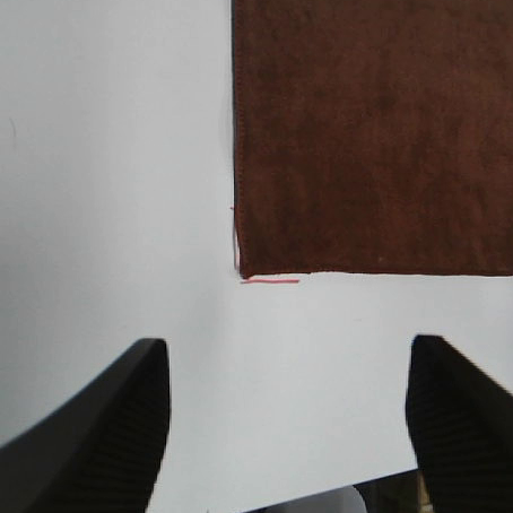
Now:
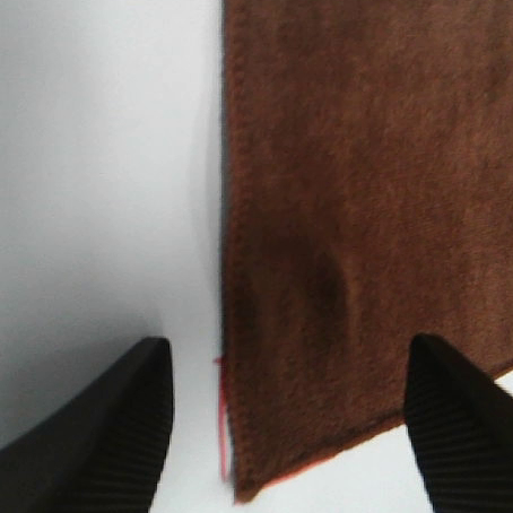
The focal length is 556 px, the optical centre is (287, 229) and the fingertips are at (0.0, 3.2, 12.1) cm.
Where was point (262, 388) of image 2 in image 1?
[254, 226]
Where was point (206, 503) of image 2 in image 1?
[226, 276]
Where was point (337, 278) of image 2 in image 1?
[293, 184]
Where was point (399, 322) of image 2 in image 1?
[333, 219]
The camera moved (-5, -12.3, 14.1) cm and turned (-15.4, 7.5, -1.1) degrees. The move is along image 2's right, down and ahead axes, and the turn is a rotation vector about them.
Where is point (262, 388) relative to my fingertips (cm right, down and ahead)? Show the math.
Match in image 1: (254, 226)
Lens distortion: small
Corrected for the turn = (254, 226) rotated by (15.4, -7.5, 1.1) degrees = (178, 70)
Shift in y = 70 - 388 = -318 px
Pixels from centre = 70 - 229 = -159 px
Depth = (focal length * move down - pixels from centre * move ahead) / shift = (556 * (-12.3) - (-159) * 14.1) / (-318) = (-6838.8 - (-2241.9)) / (-318) = -4596.9 / (-318) = 14.5 cm
Right of the camera = (x - centre x) * depth / focal length = (262 - 287) * 14.5 / 556 = -0.7 cm
Down from the camera = (y - centre y) * depth / focal length = (388 - 229) * 14.5 / 556 = 4.1 cm
Offset = (right, down, depth) - fingertips = (-0.7, 4.1, 14.5) - (0.0, 3.2, 12.1) = (-0.7, 0.9, 2.4) cm
Is that point where the fingertips would close? no
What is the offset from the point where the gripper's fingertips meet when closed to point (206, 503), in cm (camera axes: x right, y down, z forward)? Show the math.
Match in image 1: (226, 276)
Lens distortion: small
Corrected for the turn = (226, 276) rotated by (15.4, -7.5, 1.1) degrees = (150, 122)
Shift in y = 122 - 503 = -381 px
Pixels from centre = 122 - 229 = -107 px
Depth = (focal length * move down - pixels from centre * move ahead) / shift = (556 * (-12.3) - (-107) * 14.1) / (-381) = (-6838.8 - (-1508.7)) / (-381) = -5330.1 / (-381) = 14.0 cm
Right of the camera = (x - centre x) * depth / focal length = (206 - 287) * 14.0 / 556 = -2.0 cm
Down from the camera = (y - centre y) * depth / focal length = (503 - 229) * 14.0 / 556 = 6.9 cm
Offset = (right, down, depth) - fingertips = (-2.0, 6.9, 14.0) - (0.0, 3.2, 12.1) = (-2.0, 3.7, 1.9) cm
Is that point where the fingertips would close? no
